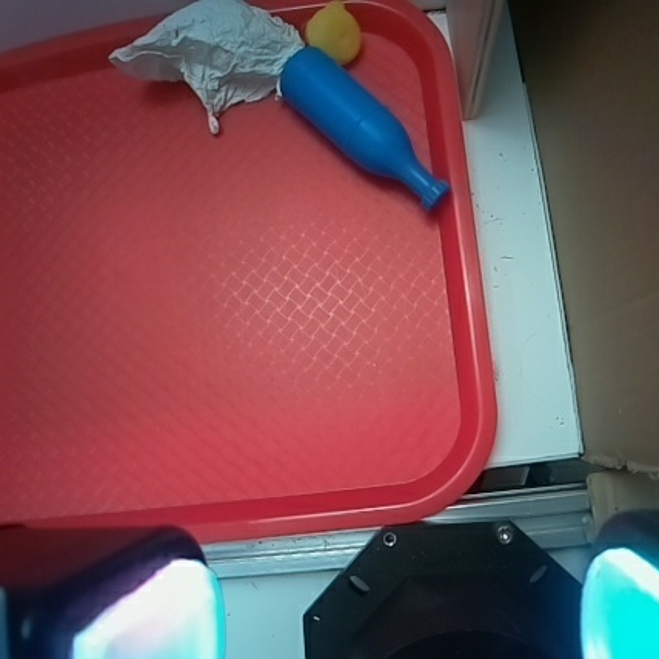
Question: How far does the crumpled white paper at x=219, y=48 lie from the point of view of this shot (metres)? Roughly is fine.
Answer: 0.26

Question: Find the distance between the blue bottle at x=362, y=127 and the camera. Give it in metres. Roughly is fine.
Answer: 0.26

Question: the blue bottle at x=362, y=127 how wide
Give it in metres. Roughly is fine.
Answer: 0.03

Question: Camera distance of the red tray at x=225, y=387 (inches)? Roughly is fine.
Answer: 11

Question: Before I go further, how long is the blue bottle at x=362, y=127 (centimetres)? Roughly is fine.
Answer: 11

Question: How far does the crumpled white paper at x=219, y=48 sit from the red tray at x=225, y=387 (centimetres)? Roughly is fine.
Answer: 18

